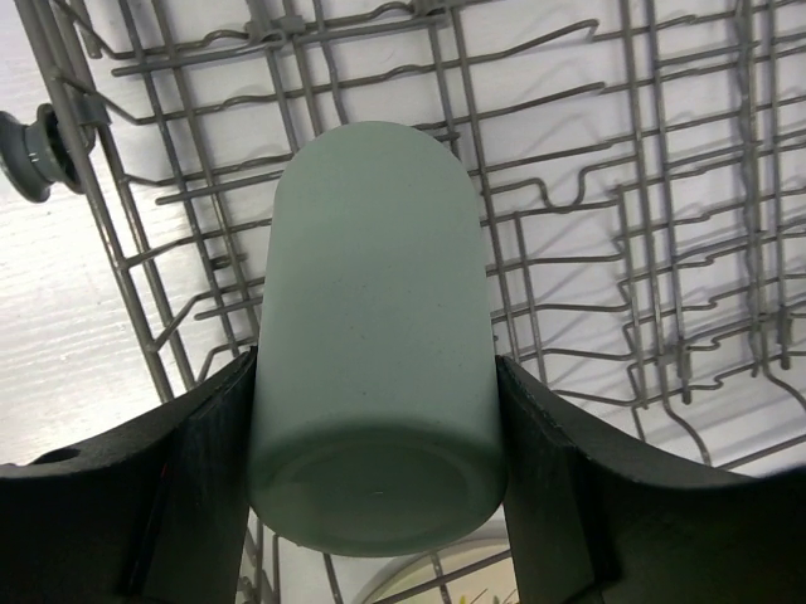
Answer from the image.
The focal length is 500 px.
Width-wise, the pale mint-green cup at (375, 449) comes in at 6 cm.
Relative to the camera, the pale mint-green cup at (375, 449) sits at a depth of 10 cm.
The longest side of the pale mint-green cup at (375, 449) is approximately 12 cm.
